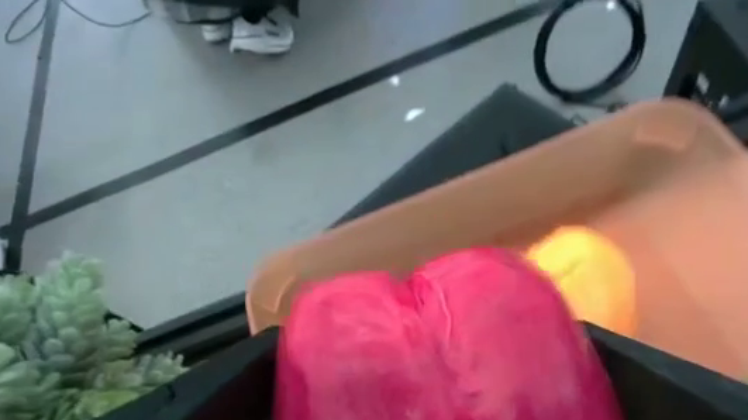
Operator: What is the two-direction offset between the gripper axis and the orange bin at (719, 198)?
(A) left 12 centimetres; up 2 centimetres
(B) right 12 centimetres; up 2 centimetres
Robot: (B) right 12 centimetres; up 2 centimetres
Operator: Project the fingertip-to-orange bin at (719, 198) vector onto the approach axis: how long is it?
(A) 7 centimetres
(B) 35 centimetres
(C) 16 centimetres
Robot: (A) 7 centimetres
Operator: Give me the depth of the red fruit at (458, 381).
(A) 8 centimetres
(B) 5 centimetres
(C) 3 centimetres
Robot: (A) 8 centimetres
